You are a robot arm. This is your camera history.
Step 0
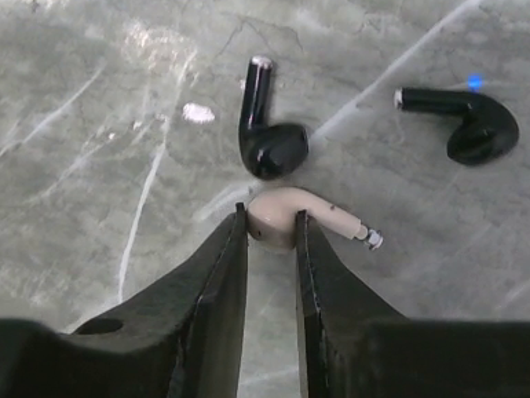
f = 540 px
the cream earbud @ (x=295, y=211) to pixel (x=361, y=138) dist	2.7 cm
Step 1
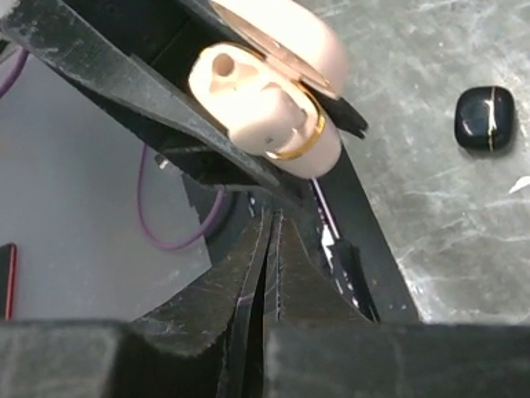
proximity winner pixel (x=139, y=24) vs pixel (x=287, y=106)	Pixel (x=287, y=106)
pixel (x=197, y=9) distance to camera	18.9 cm
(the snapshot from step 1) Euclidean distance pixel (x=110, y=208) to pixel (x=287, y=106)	50.0 cm
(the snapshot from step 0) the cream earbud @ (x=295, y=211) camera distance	14.6 cm
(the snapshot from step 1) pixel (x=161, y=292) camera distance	53.7 cm
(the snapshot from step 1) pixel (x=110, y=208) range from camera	60.8 cm
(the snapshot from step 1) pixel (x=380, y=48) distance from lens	49.7 cm
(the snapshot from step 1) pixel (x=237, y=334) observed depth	7.5 cm
